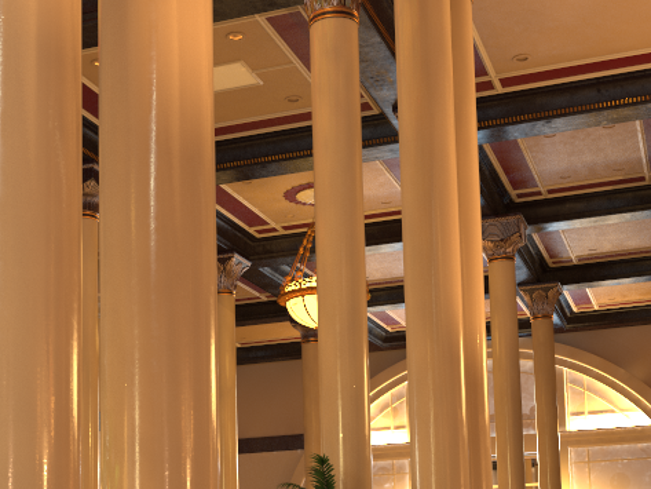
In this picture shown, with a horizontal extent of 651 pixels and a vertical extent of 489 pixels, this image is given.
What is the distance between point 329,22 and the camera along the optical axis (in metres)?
8.88

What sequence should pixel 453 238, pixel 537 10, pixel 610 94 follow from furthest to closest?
pixel 610 94 → pixel 537 10 → pixel 453 238

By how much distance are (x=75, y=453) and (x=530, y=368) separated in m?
22.0

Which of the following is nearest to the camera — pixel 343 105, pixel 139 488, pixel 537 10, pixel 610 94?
pixel 139 488

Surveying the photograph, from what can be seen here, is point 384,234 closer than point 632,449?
Yes

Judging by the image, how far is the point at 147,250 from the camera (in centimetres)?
344

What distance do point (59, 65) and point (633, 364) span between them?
2199 cm

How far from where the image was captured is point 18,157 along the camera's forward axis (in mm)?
2699

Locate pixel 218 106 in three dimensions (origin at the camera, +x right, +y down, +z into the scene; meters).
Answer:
(-1.14, -1.39, 12.68)

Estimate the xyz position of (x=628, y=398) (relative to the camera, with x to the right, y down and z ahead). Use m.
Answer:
(5.90, 2.99, 23.22)

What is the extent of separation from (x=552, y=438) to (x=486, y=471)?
1163cm

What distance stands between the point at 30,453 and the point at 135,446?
0.78 m

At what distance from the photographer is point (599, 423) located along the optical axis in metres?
23.4

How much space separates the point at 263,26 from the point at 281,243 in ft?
21.8

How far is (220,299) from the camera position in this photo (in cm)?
1689

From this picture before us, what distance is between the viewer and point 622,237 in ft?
60.2

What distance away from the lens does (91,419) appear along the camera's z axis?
1261 centimetres

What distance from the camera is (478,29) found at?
37.0 feet

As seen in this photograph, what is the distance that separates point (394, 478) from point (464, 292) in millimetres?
16848

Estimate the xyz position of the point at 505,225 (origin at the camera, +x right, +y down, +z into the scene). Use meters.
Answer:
(2.32, -0.22, 15.77)

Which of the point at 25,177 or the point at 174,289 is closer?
the point at 25,177

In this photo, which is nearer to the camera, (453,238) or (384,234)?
(453,238)

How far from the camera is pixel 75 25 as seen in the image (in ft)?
9.56
